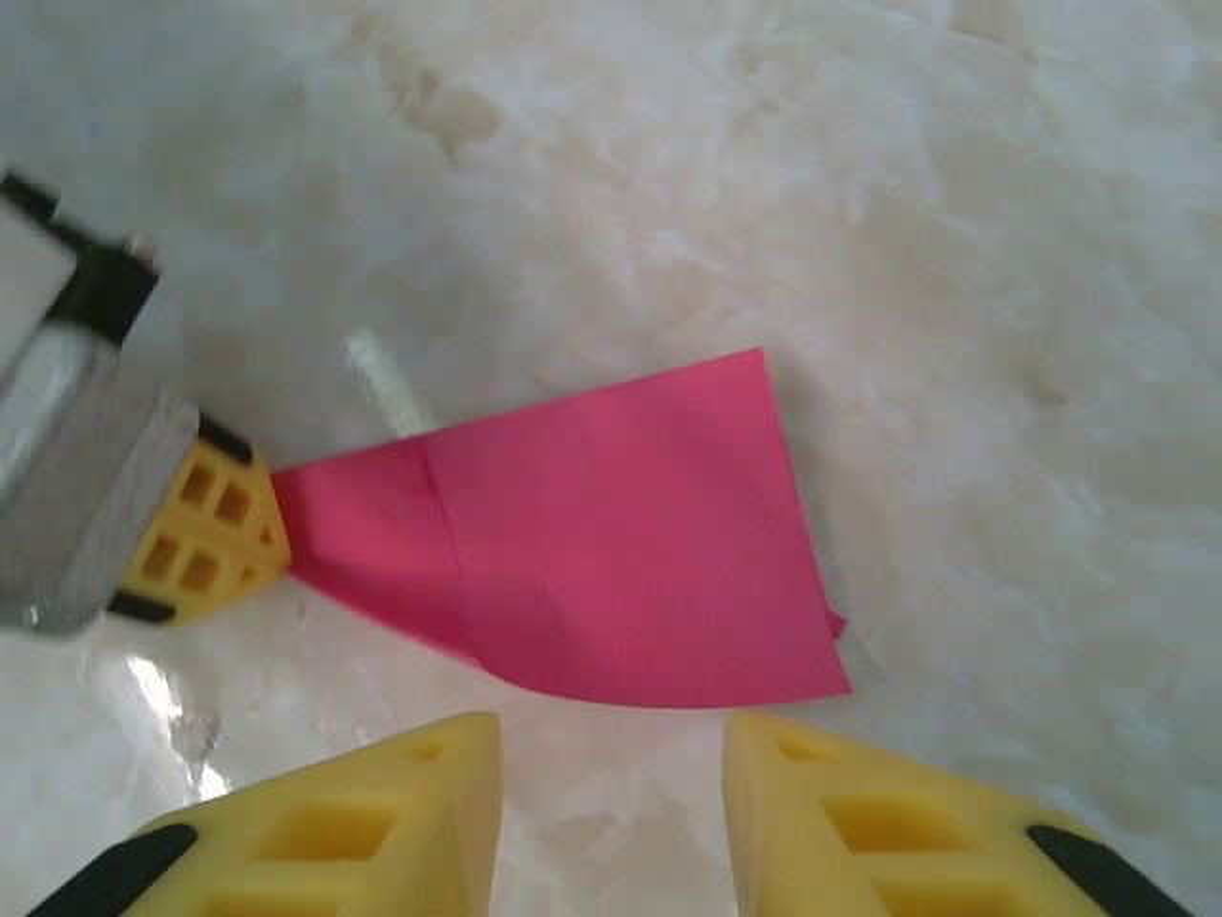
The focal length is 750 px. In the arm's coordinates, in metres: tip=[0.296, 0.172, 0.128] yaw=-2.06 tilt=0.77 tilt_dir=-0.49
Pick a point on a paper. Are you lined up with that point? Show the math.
Paper: at (600, 545)
Where the gripper would land if lowered straight down: (613, 732)
Gap right in the picture ≈ -0.004 m
Gap up in the picture ≈ 0.051 m
Picture right, in the arm's axes = (cos(yaw), sin(yaw)) = (cos(-2.06), sin(-2.06)) = (-0.470, -0.883)
Picture up, in the arm's axes = (-sin(yaw), cos(yaw)) = (0.883, -0.470)
Move = gap right · picture right + gap up · picture up = -0.004 · (-0.470, -0.883) + 0.051 · (0.883, -0.470) = (0.047, -0.020) m
Goal = tip + move = (0.296, 0.172) + (0.047, -0.020) = (0.343, 0.152) m
Length of the move = √(0.047² + (-0.020)²) = 0.051 m
Lined up (within 0.02 m)? 0.051 ≥ 0.02, so no
